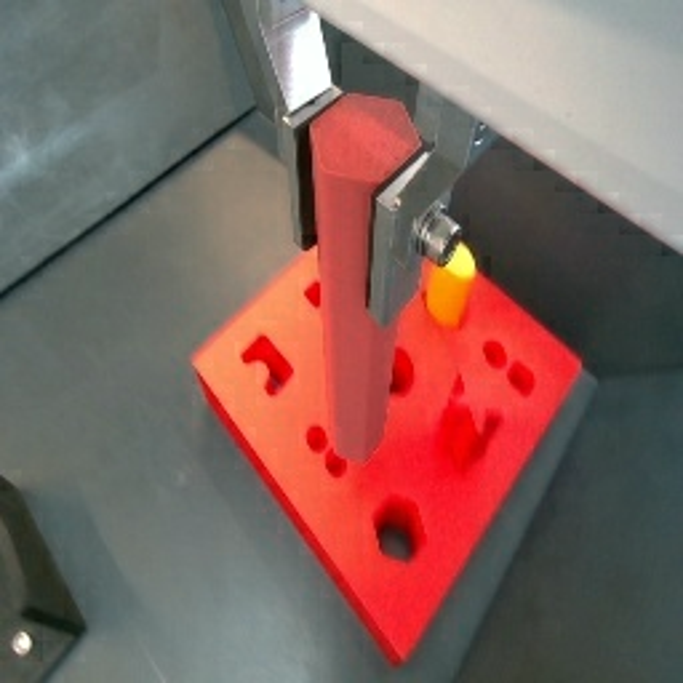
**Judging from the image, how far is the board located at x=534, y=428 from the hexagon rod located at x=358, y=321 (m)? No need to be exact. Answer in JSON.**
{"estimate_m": 0.22}

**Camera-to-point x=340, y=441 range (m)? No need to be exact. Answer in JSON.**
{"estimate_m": 0.22}

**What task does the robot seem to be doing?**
It seems to be inserting a six-sided peg into a matching hole.

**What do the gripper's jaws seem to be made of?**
Silvery metal

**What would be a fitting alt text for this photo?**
A metal gripper holds a reddish hexagonal rod above a red board with shaped holes.

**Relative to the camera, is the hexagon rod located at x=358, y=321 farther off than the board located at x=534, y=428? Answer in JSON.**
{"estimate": false}

